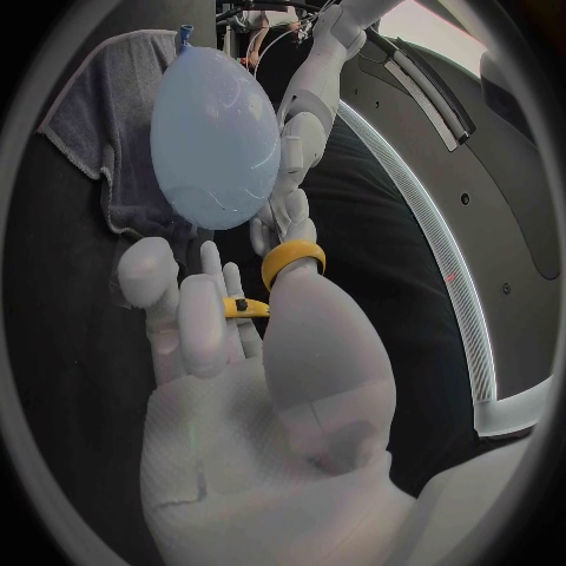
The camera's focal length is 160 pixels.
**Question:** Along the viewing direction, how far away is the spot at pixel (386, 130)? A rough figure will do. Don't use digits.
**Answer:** one hundred seventeen centimetres

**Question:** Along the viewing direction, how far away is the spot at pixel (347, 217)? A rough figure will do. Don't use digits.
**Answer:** ninety-nine centimetres

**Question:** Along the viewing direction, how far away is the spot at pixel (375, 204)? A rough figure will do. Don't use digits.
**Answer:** one hundred eight centimetres

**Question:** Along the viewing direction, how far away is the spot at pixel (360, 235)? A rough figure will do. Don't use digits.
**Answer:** ninety-five centimetres

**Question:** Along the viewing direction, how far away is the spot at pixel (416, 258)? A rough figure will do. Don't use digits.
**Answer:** ninety-two centimetres

